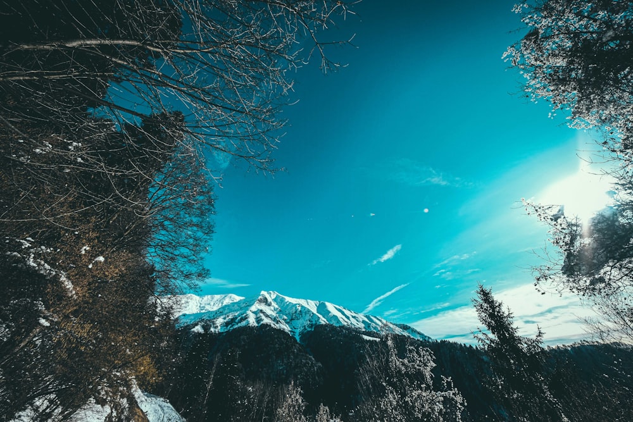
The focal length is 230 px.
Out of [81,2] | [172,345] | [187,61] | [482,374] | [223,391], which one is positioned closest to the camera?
[187,61]

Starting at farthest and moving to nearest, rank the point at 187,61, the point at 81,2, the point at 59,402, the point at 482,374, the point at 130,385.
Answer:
the point at 482,374
the point at 130,385
the point at 59,402
the point at 81,2
the point at 187,61

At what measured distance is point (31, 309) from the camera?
478cm

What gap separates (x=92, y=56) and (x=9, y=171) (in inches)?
113

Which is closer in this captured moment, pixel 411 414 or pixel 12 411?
pixel 12 411

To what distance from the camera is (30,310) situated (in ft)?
15.6

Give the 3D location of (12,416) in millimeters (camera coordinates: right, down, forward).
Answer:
(-5773, 3905, 4312)

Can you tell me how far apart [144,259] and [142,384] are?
4.13 m

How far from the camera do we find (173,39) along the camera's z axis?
2.19m

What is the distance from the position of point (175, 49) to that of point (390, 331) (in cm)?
1931

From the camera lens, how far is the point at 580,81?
5066 mm

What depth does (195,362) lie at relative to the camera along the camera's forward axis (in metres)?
33.2

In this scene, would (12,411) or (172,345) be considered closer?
(12,411)

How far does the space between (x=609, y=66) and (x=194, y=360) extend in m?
44.7

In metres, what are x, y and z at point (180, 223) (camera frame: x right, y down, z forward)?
(-5.35, 0.50, 8.95)

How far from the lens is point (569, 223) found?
5.93m

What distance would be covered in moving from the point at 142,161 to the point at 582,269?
14.7 meters

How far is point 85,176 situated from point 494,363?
2176 cm

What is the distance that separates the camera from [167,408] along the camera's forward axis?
9523 millimetres

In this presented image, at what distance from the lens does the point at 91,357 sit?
557 centimetres

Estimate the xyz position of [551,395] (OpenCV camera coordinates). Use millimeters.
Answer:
(11210, 8805, 10859)

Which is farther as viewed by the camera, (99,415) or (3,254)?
(99,415)

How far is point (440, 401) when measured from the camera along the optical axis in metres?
13.6
